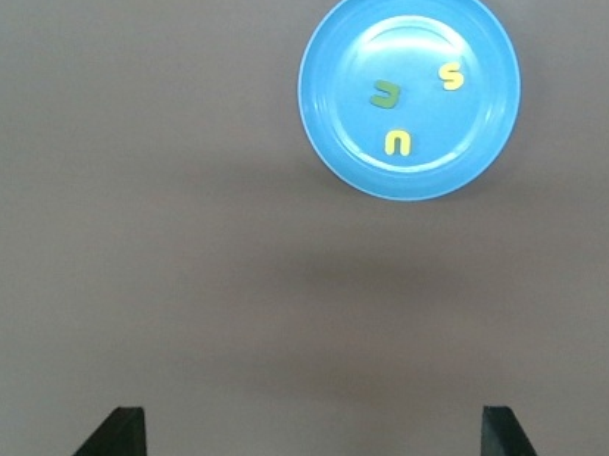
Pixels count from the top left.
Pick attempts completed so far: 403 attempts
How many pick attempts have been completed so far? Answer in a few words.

403 attempts

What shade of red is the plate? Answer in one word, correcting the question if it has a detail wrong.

Blue

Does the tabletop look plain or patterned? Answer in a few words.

Plain, with soft shadows

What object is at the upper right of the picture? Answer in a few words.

A plate

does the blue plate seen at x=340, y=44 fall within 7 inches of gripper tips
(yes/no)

No.

